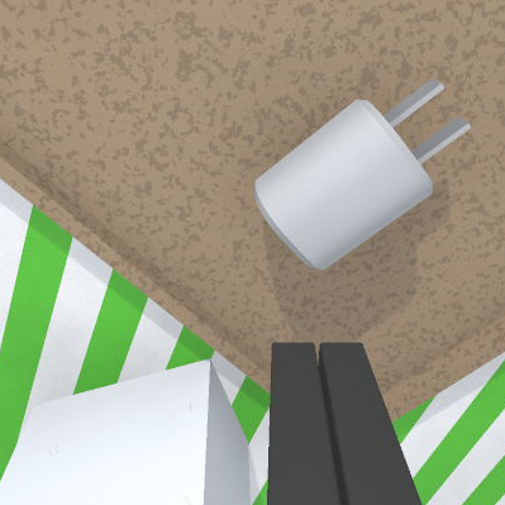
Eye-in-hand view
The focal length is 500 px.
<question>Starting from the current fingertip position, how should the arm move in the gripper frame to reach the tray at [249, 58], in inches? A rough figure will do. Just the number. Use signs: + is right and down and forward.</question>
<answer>-1, -2, 2</answer>
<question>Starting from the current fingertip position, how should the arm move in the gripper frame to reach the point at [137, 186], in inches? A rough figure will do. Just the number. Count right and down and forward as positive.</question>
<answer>-2, -1, 2</answer>
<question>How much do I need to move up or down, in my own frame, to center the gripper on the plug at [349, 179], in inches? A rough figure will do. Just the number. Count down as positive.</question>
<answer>-1</answer>
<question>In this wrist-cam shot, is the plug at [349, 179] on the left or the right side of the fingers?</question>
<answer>right</answer>
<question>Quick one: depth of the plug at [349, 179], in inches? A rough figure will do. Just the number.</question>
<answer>5</answer>
